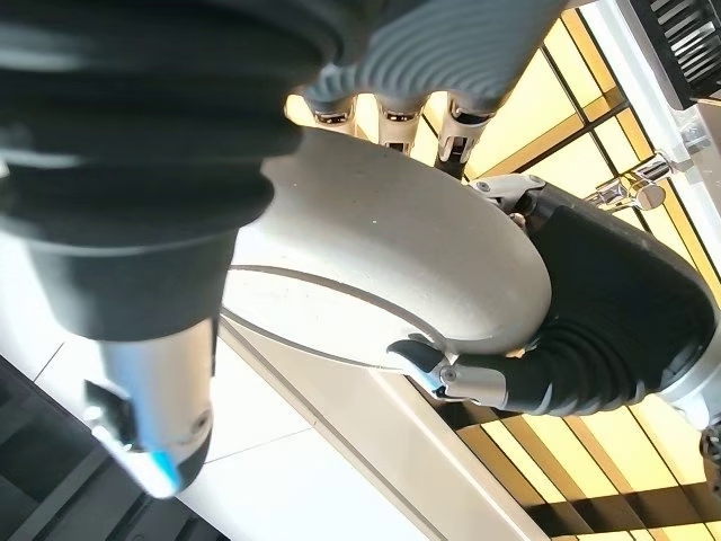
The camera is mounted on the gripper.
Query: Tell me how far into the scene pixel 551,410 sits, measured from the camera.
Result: 16.7 cm.
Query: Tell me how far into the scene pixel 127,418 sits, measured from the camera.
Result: 7.1 cm.
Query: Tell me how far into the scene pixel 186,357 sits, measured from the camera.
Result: 6.8 cm.
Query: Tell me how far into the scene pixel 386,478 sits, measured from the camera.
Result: 80.3 cm.
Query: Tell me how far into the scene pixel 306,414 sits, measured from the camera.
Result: 74.2 cm.
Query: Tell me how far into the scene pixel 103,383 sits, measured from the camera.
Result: 6.6 cm.
